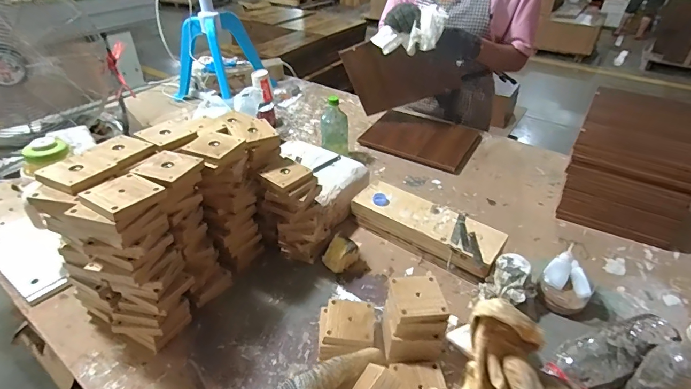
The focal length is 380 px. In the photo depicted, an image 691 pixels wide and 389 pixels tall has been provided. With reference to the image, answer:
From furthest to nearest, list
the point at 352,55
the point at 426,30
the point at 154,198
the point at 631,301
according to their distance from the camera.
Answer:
the point at 352,55, the point at 426,30, the point at 631,301, the point at 154,198

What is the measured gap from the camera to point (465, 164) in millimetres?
1159

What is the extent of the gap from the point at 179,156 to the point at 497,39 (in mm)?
1045

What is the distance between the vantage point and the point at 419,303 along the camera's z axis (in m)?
0.63

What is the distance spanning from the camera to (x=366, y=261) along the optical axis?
0.87 metres

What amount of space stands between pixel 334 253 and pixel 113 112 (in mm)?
1072

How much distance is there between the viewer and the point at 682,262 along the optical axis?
86.6 cm

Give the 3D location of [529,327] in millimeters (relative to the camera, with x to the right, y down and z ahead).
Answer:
(126, 91, 267)

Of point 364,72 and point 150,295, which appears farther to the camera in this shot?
point 364,72

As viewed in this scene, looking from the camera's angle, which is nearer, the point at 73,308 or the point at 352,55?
the point at 73,308

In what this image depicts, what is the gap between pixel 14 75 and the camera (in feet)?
3.19

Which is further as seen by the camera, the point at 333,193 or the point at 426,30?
the point at 426,30

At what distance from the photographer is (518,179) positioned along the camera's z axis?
3.638ft

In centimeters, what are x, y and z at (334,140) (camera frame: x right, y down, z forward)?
(-3.2, -15.8, 113.3)

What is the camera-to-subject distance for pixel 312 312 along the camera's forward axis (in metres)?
0.75

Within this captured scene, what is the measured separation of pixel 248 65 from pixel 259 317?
1.20m

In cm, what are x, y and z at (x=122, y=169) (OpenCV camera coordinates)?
(-37.0, -4.2, 63.0)

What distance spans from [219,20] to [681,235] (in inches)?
57.78

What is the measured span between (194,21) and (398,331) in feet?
4.00

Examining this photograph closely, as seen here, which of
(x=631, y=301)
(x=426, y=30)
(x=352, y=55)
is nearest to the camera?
(x=631, y=301)

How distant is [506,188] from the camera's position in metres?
1.07

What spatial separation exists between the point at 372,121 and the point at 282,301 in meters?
0.80

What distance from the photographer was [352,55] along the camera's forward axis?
1.20 metres
